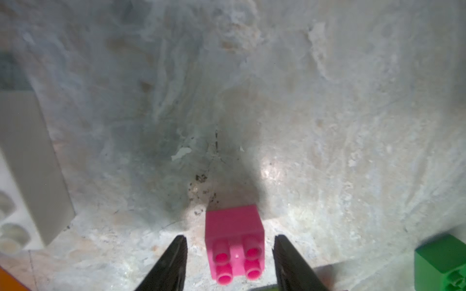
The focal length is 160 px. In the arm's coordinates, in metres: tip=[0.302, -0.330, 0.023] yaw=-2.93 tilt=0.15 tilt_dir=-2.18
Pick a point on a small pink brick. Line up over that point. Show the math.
Small pink brick: at (234, 242)
Spot straight below the gripper: (230, 241)
Offset right in the picture ≈ 0.002 m
Offset up in the picture ≈ 0.003 m
Picture right, in the arm's axes = (cos(yaw), sin(yaw)) = (cos(-2.93), sin(-2.93)) = (-0.978, -0.210)
Picture up, in the arm's axes = (-sin(yaw), cos(yaw)) = (0.210, -0.978)
Move = offset right × picture right + offset up × picture up = 0.002 × (-0.978, -0.210) + 0.003 × (0.210, -0.978) = (-0.001, -0.003) m
Target = tip + move = (0.302, -0.330) + (-0.001, -0.003) = (0.301, -0.333) m
Length of the move = √((-0.001)² + (-0.003)²) = 0.003 m
Already lined up (within 0.02 m)? 0.003 < 0.02, so yes
